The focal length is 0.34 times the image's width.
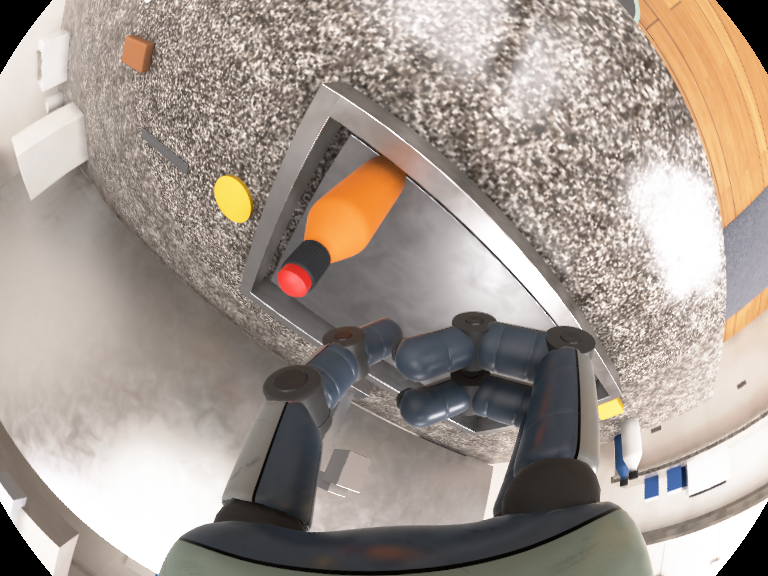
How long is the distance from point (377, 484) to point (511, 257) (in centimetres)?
91.0

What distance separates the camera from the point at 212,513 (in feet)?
1.458

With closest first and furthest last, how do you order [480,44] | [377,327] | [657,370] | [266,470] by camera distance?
[266,470] < [377,327] < [480,44] < [657,370]

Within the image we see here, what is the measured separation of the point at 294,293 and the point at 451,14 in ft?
1.083

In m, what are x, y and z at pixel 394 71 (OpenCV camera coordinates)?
(0.012, -0.254, 0.238)

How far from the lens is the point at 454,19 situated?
0.174m

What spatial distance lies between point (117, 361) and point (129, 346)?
0.066 metres

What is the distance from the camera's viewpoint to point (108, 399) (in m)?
0.415

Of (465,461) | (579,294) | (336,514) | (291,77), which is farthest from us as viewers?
(465,461)

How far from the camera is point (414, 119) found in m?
0.275

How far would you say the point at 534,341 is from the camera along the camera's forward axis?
71mm

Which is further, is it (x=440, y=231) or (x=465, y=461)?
(x=465, y=461)

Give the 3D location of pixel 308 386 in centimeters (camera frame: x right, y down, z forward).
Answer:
(-2.3, 3.0, 7.6)

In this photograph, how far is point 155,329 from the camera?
24.07 inches

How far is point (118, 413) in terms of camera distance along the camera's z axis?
0.420 m

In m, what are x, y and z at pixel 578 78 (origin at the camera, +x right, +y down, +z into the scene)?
(0.217, -0.234, 0.171)

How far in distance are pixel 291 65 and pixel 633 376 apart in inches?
36.73

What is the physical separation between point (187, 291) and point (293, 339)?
430 mm

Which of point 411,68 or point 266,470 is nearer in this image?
point 266,470

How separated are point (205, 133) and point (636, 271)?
0.783 meters

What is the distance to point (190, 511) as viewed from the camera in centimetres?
40.8

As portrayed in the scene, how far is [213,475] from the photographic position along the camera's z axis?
51.6cm
